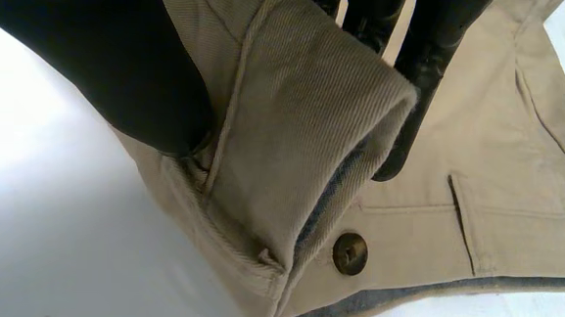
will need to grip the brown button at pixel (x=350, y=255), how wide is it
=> About 0.6 inches.
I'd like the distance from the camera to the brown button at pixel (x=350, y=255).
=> It's roughly 6.9 inches from the lens.
